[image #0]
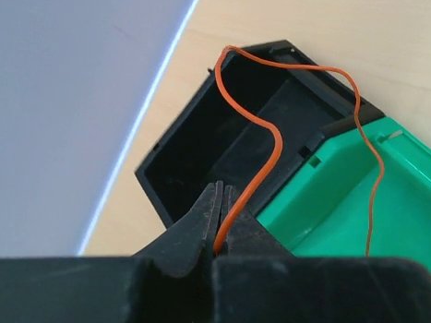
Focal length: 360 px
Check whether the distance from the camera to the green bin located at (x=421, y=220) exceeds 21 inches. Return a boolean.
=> false
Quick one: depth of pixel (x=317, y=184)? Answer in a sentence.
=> I'd estimate 9.5 inches.
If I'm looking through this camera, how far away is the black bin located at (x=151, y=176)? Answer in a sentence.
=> I'd estimate 13.0 inches.
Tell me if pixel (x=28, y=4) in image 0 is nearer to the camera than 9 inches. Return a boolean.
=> false
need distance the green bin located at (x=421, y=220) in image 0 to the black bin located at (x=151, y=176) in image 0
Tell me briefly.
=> Somewhere around 8.7 inches.
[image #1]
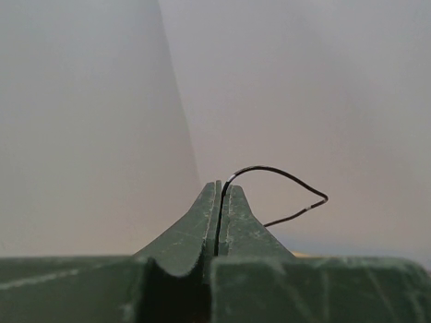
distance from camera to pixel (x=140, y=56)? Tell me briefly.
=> Roughly 33.8 inches from the viewpoint.
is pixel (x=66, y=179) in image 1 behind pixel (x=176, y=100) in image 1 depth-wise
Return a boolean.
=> false
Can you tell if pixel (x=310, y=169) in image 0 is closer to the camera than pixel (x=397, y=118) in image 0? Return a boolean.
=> true
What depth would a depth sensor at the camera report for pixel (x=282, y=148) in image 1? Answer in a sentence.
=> It's 34.8 inches away.
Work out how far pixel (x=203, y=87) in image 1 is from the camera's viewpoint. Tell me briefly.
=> 36.9 inches, roughly.
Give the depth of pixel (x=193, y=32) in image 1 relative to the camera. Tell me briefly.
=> Roughly 35.1 inches from the viewpoint.
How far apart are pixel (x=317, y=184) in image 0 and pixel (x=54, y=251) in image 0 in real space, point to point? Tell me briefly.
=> Around 14.4 inches, point to point.
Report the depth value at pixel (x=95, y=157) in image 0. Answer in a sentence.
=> It's 17.9 inches away.
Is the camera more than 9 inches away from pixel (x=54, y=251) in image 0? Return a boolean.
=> true
